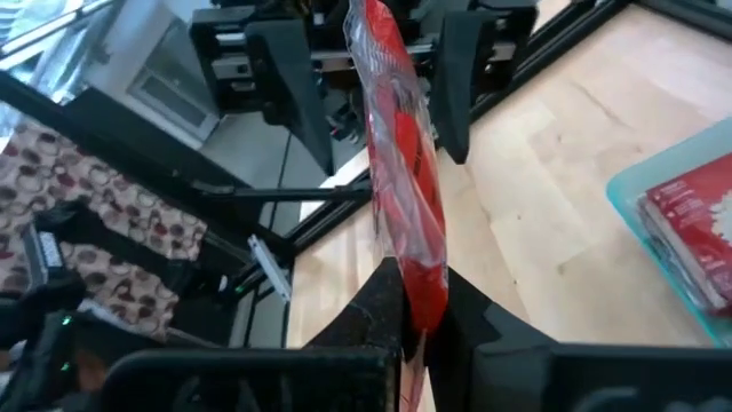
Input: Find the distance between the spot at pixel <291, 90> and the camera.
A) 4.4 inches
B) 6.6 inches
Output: B
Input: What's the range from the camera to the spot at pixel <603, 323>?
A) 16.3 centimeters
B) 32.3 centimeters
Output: B
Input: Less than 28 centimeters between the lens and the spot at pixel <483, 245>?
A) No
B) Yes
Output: A
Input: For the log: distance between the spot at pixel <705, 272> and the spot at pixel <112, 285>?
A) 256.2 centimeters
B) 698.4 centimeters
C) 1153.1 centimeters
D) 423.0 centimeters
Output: A
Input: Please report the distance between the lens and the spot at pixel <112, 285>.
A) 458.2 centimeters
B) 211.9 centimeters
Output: B
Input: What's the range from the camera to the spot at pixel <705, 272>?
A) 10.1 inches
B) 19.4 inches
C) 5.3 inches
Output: A
